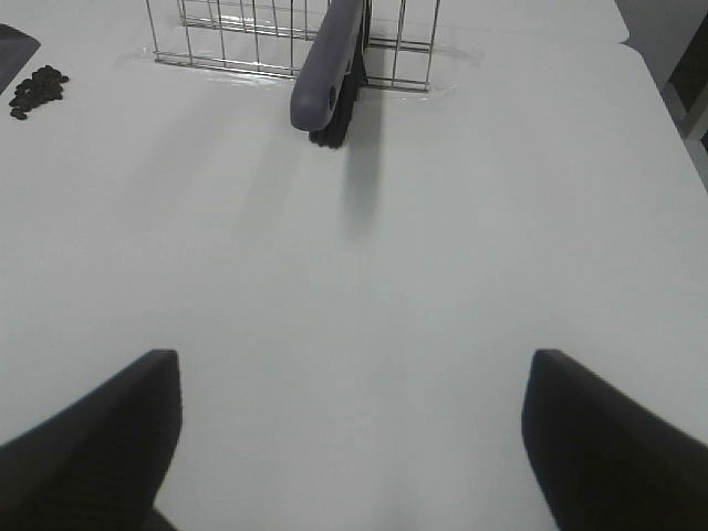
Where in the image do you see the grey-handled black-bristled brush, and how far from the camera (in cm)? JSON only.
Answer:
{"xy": [332, 66], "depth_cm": 37.7}

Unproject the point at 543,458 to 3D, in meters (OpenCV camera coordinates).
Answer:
(0.038, 0.042, 0.111)

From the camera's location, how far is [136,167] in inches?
19.02

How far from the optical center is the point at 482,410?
0.356m

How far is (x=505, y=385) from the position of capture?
1.211ft

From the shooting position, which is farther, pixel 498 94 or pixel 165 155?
pixel 498 94

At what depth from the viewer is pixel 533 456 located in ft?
0.380

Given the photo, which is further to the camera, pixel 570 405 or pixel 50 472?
pixel 570 405

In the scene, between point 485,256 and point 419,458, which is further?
point 485,256

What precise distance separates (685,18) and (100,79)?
39.94 inches

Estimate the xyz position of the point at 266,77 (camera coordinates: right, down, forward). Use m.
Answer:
(-0.093, -0.177, 0.583)

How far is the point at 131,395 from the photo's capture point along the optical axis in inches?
3.72

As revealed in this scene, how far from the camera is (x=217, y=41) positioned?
622 mm

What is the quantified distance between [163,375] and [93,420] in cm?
2.2

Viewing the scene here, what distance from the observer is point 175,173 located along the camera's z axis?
48.2 cm

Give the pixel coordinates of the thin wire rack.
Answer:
(231, 29)

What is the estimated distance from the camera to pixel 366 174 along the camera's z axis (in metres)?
0.496

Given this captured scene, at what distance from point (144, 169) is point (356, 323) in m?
0.237

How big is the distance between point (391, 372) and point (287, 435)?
79mm
